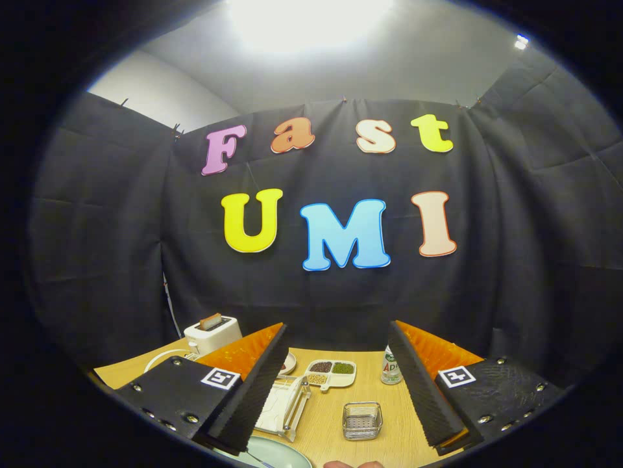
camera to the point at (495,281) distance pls approx. 61.2 centimeters
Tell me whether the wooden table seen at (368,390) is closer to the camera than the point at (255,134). yes
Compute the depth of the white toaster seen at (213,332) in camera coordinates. approx. 56.4 centimeters
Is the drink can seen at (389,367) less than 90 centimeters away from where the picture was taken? yes
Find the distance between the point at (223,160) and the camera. approx. 97.8 centimeters
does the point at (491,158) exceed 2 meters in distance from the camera no
